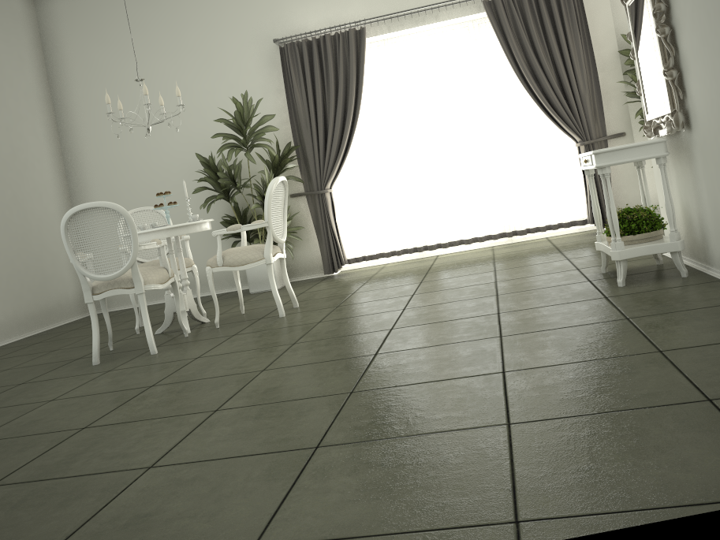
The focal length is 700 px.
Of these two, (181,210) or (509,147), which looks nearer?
(509,147)

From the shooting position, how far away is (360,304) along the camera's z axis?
5.21 m

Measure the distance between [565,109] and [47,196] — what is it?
18.9ft

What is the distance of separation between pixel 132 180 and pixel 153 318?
2.09 metres

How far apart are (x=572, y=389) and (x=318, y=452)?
0.88 meters

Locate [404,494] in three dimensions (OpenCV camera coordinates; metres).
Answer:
(0.11, 0.57, 1.83)

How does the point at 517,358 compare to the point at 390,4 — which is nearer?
the point at 517,358

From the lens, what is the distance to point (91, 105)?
8096mm

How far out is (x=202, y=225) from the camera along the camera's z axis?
541 centimetres

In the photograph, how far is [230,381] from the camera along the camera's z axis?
11.4 ft

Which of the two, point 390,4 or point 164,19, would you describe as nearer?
point 390,4

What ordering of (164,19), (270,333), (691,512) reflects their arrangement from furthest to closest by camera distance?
(164,19)
(270,333)
(691,512)

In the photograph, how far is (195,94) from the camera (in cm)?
786

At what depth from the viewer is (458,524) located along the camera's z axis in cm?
162

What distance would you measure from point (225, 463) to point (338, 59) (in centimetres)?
576

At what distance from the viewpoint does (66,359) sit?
5181mm

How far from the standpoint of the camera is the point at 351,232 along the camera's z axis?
768cm

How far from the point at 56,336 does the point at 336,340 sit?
3952 mm

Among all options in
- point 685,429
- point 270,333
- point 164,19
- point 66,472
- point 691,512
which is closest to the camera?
point 691,512

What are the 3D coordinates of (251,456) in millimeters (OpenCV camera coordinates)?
(-353, 604, 2333)

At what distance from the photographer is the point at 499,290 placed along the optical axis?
4.69 meters

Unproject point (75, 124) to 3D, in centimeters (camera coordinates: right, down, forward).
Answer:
(-337, -172, 817)

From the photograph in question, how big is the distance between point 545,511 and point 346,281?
5.34m
